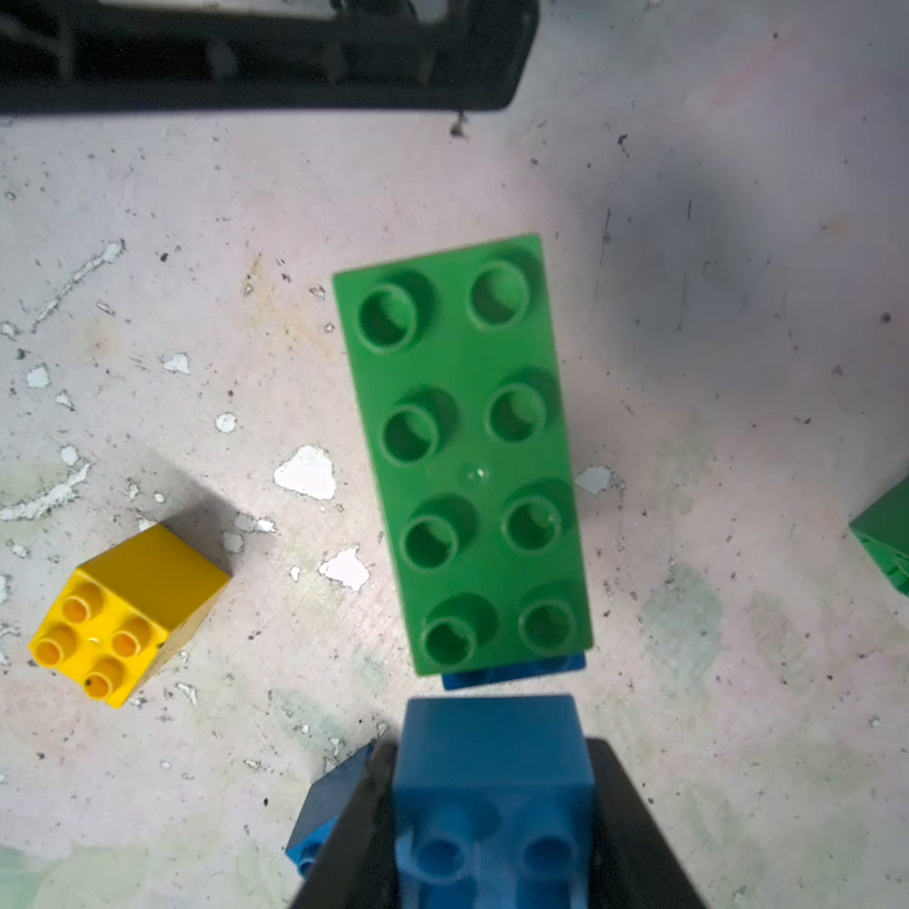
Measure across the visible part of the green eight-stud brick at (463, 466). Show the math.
True size ≈ 3.1 cm
Endpoints: (375, 482), (569, 449)
Size in pixels = √((569 − 375)² + (482 − 449)²) = 197 px
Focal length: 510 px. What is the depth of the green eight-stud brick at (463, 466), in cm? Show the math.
Distance from the camera = focal length × true size ÷ size in pixels = 510 × 3.1 ÷ 197 = 8.0 cm
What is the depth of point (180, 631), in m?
0.16
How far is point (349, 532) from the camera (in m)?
0.19
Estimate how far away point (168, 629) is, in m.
0.15
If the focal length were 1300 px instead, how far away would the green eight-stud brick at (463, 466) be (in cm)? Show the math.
Distance from the camera = focal length × true size ÷ size in pixels = 1300 × 3.1 ÷ 197 = 20.5 cm
